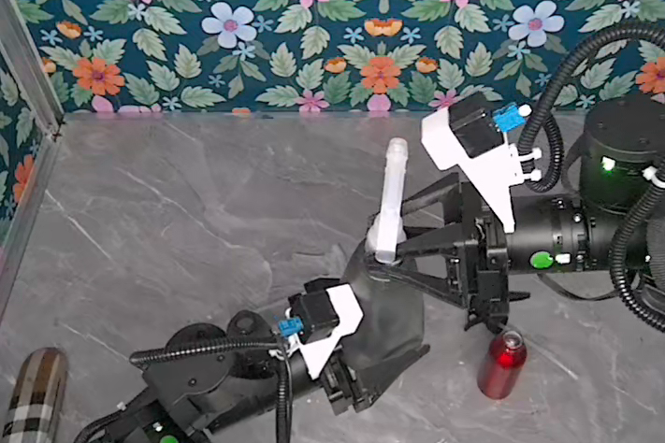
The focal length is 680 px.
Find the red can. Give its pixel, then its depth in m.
(498, 373), 0.873 m
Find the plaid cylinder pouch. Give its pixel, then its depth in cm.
(33, 407), 86.7 cm
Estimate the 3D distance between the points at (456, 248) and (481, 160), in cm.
6.1
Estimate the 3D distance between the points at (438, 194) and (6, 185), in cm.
88.3
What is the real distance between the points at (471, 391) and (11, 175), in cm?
82.7
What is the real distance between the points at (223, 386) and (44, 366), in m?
0.492
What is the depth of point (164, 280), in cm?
102.4
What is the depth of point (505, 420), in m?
0.890
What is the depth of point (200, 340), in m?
0.534
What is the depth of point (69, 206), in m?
1.109
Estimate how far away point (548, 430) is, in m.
0.880
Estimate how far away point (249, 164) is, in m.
1.166
